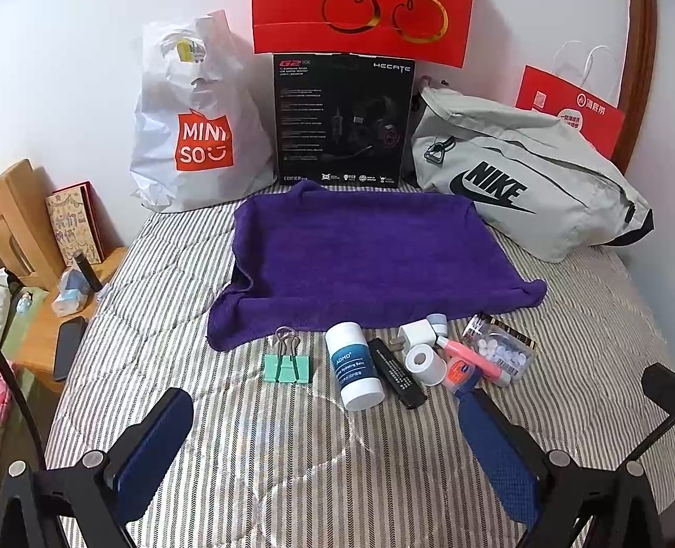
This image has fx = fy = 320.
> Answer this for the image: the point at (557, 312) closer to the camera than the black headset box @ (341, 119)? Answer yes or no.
yes
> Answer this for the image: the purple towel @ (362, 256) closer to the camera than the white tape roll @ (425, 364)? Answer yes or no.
no
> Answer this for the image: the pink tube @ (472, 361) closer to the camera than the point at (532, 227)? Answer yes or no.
yes
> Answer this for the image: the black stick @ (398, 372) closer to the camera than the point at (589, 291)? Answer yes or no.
yes
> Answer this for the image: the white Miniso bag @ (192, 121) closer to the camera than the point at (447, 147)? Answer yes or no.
yes
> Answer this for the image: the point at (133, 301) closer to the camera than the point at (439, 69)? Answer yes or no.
yes
